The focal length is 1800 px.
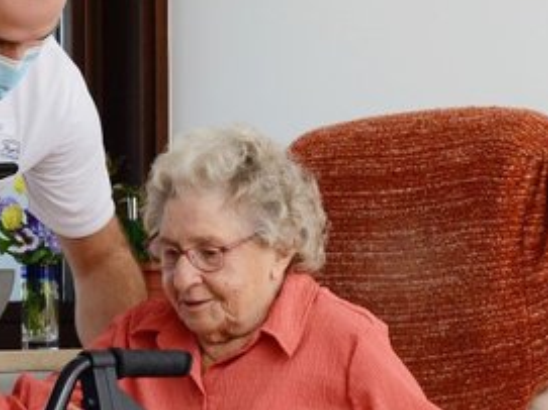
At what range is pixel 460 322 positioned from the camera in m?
2.40

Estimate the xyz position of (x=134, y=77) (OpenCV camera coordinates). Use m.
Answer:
(-0.30, -0.27, 3.81)

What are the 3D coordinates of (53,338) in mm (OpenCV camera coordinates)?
(-412, 250, 3345)

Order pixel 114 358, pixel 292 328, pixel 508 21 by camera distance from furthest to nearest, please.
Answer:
pixel 508 21, pixel 292 328, pixel 114 358

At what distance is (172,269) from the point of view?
87.1 inches

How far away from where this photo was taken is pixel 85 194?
8.72 ft

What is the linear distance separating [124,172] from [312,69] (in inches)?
18.8

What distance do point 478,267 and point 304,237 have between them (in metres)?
0.27

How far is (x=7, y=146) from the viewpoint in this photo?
2.46 metres

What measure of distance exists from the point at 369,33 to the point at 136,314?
4.39ft

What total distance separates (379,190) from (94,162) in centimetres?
45

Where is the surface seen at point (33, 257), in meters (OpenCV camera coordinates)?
(-0.45, 0.10, 3.33)

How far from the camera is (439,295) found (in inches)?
95.3

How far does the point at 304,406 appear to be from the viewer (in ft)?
7.11

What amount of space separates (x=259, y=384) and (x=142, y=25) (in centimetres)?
173

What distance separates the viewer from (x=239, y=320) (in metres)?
2.21

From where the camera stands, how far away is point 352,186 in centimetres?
250

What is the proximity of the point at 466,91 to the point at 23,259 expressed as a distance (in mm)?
889

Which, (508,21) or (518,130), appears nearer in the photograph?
(518,130)

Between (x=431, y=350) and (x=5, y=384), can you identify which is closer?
(x=431, y=350)

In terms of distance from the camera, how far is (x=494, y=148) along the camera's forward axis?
2.40 meters

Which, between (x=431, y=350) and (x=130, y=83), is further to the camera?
(x=130, y=83)

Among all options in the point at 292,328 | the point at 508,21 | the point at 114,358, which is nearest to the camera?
the point at 114,358
